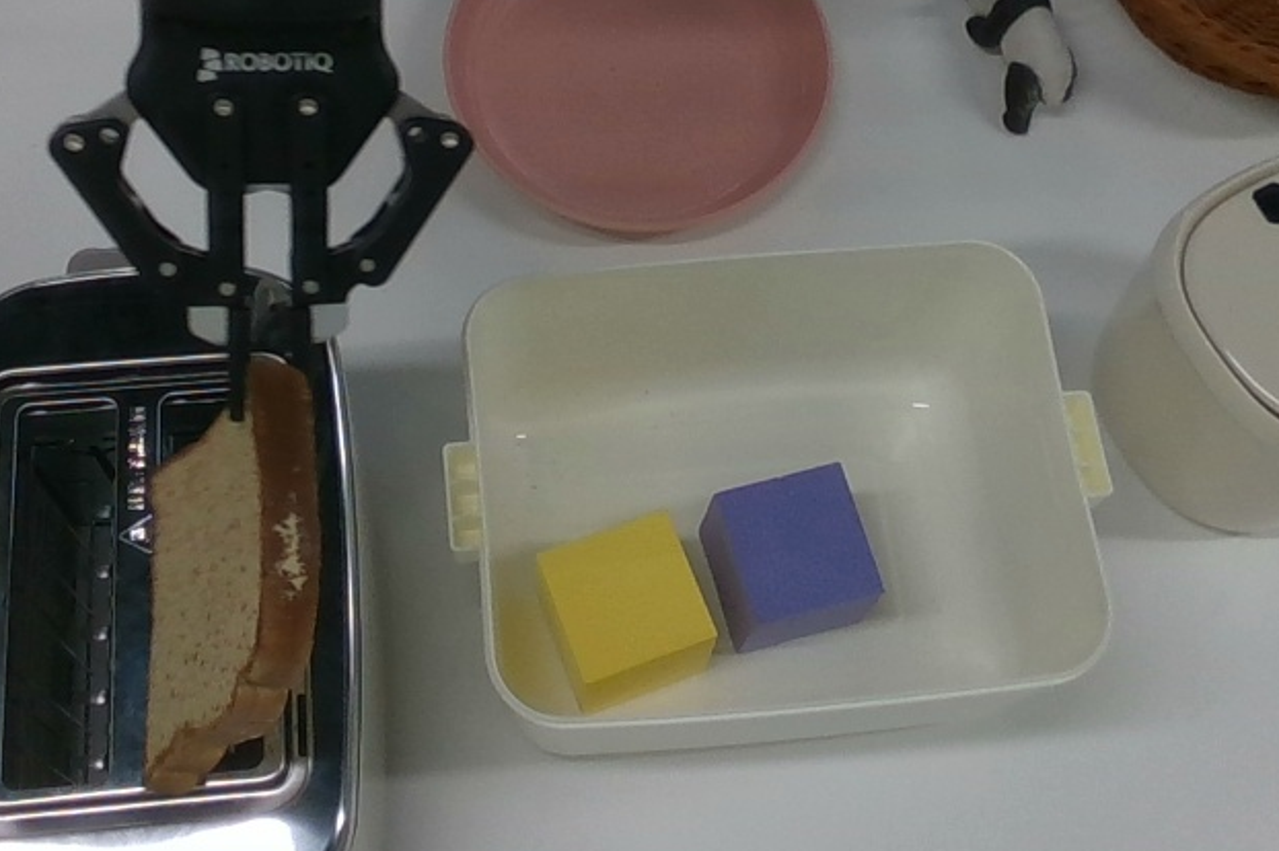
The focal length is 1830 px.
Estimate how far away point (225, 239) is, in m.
0.567
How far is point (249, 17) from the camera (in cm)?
53.6
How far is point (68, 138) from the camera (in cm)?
55.3
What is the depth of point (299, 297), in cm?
57.9
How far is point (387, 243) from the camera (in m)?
0.576
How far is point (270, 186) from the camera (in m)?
0.581
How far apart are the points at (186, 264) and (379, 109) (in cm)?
7.7
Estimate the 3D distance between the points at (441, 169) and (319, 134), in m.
0.040
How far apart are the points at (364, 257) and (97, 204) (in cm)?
8.3
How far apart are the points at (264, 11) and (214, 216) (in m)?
0.068
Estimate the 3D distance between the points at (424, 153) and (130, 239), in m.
0.094
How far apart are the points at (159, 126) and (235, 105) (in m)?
0.026
